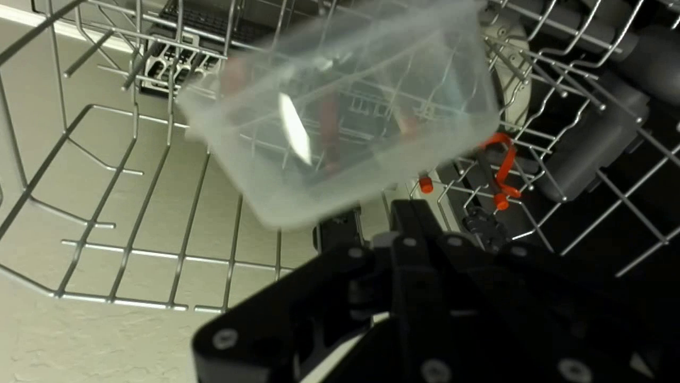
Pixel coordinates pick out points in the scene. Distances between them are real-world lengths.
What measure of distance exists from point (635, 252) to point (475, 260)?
35.3 cm

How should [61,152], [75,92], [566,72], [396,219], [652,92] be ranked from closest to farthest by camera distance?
[396,219]
[652,92]
[566,72]
[61,152]
[75,92]

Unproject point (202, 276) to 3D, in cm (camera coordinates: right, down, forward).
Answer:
(-16.9, 10.2, 47.0)

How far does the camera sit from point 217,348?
0.083m

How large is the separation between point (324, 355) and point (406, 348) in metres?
0.044

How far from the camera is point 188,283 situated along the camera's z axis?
0.459 meters

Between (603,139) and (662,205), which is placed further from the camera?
(603,139)

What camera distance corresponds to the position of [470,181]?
0.425m

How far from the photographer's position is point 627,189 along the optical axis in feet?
1.287

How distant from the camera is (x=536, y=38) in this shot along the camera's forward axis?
0.374 meters

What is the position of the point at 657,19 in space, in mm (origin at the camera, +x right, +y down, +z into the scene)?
(285, -157, 353)

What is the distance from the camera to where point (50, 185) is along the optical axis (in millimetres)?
495

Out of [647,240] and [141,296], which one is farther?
[141,296]

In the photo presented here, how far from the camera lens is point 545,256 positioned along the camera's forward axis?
11.9cm

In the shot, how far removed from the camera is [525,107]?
43.0 cm

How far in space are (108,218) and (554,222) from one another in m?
0.534

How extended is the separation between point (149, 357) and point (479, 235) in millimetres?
385
